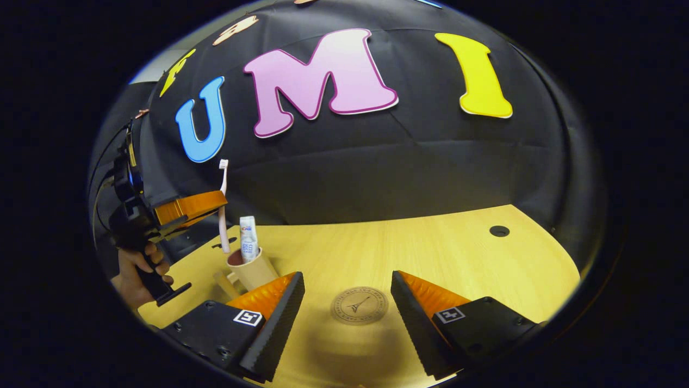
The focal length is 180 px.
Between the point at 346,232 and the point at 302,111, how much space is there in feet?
1.232

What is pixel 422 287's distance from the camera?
0.104 meters

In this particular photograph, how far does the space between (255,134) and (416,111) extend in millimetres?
406

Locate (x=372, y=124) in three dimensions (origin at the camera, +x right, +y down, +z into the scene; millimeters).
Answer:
(62, -178, 364)

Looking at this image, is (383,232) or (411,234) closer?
(411,234)

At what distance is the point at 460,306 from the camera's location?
0.062m

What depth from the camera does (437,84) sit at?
0.283 meters

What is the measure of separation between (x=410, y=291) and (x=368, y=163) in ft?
1.165

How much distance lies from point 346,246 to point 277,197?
281mm

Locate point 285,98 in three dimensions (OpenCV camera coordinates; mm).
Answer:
(-142, -265, 353)

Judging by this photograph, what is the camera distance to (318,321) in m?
0.195

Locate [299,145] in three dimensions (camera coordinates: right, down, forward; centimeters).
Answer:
(-11.3, -13.8, 41.6)

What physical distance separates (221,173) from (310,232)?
395 mm

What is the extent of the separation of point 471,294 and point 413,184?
12.77 inches

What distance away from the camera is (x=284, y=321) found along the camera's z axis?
0.076 m

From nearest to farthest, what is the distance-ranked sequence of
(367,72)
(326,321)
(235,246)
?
(326,321) → (367,72) → (235,246)

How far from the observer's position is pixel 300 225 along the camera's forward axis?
0.583 metres

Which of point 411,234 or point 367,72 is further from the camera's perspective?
point 411,234

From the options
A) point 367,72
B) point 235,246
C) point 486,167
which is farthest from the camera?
point 235,246

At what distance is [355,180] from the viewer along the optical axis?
0.448 m

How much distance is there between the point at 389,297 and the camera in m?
0.223

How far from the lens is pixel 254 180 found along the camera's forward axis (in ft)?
1.627

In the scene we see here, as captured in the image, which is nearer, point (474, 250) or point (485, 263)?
point (485, 263)
